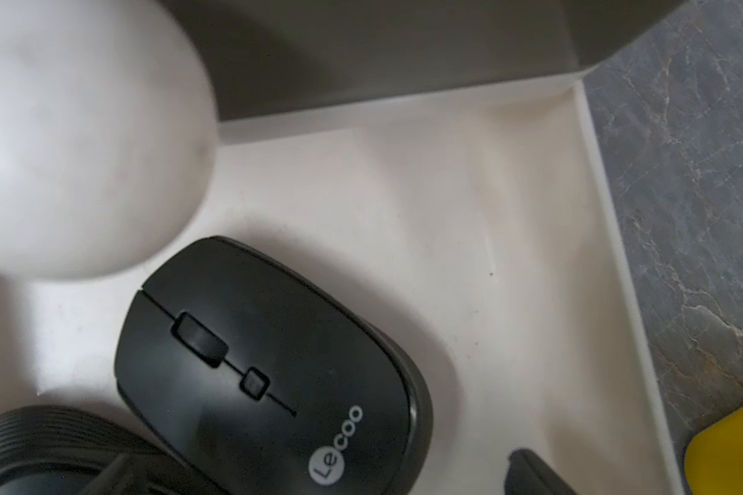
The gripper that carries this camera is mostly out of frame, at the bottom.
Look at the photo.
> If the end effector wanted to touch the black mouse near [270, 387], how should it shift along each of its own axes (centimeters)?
1.3 centimetres to the left, 0.6 centimetres up, 2.2 centimetres forward.
